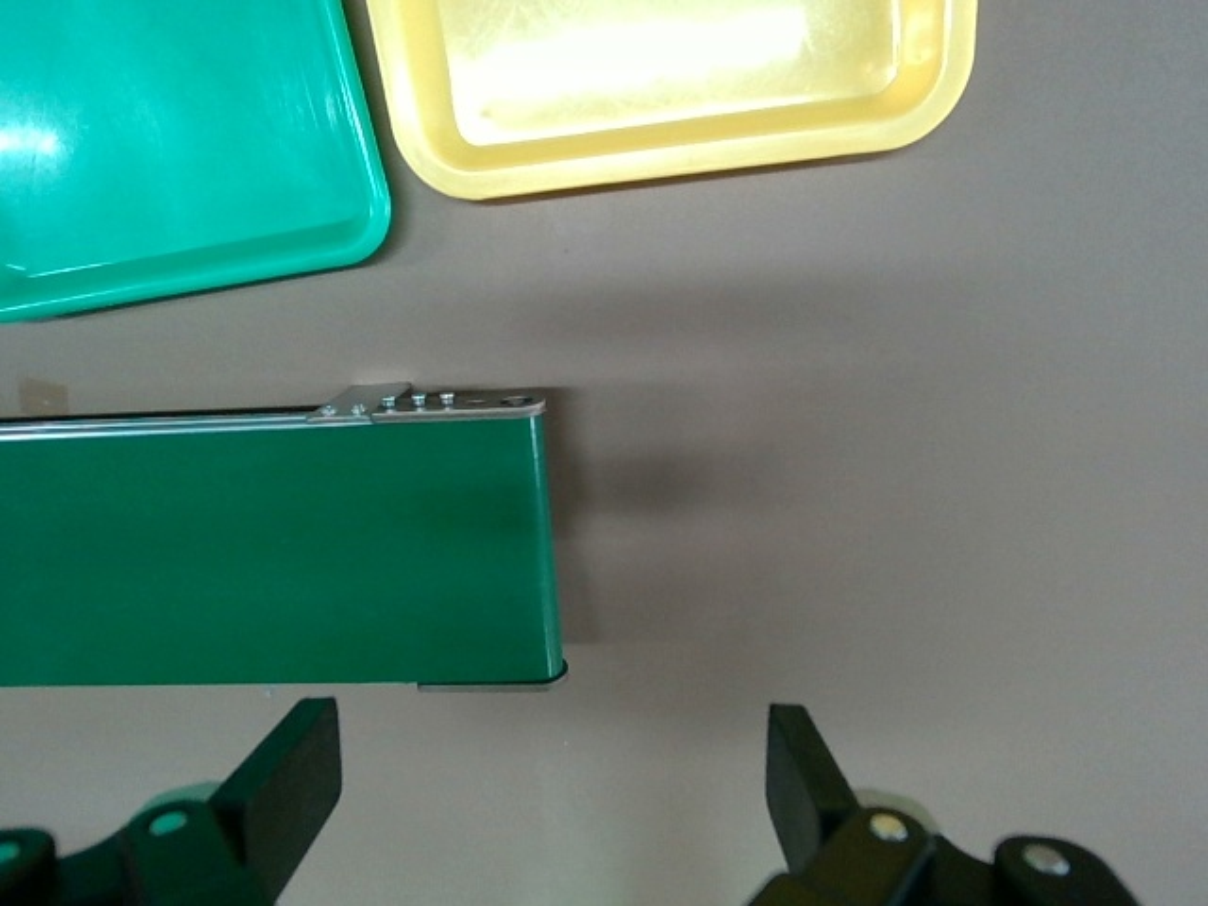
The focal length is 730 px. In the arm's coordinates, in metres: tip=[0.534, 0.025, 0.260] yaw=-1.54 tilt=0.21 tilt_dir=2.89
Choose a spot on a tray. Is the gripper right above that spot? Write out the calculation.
Tray: at (525, 95)
Going straight down, the gripper lands at: (613, 413)
Offset right in the picture ≈ -0.042 m
Offset up in the picture ≈ 0.164 m
Picture right, in the arm's axes = (cos(yaw), sin(yaw)) = (cos(-1.54), sin(-1.54)) = (0.031, -1.000)
Picture up, in the arm's axes = (-sin(yaw), cos(yaw)) = (1.000, 0.031)
Move = offset right × picture right + offset up × picture up = -0.042 × (0.031, -1.000) + 0.164 × (1.000, 0.031) = (0.163, 0.047) m
New position = tip + move = (0.534, 0.025) + (0.163, 0.047) = (0.697, 0.072) m
Distance to move = √(0.163² + 0.047²) = 0.170 m
Lined up (within 0.02 m)? 0.170 ≥ 0.02, so no
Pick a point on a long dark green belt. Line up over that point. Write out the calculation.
Long dark green belt: at (359, 538)
Going straight down, the gripper lands at: (613, 413)
Offset right in the picture ≈ -0.127 m
Offset up in the picture ≈ -0.048 m
Picture right, in the arm's axes = (cos(yaw), sin(yaw)) = (cos(-1.54), sin(-1.54)) = (0.031, -1.000)
Picture up, in the arm's axes = (-sin(yaw), cos(yaw)) = (1.000, 0.031)
Move = offset right × picture right + offset up × picture up = -0.127 × (0.031, -1.000) + (-0.048) × (1.000, 0.031) = (-0.052, 0.126) m
New position = tip + move = (0.534, 0.025) + (-0.052, 0.126) = (0.482, 0.151) m
Distance to move = √((-0.052)² + 0.126²) = 0.136 m
Lined up already (within 0.02 m)? 0.136 ≥ 0.02, so no
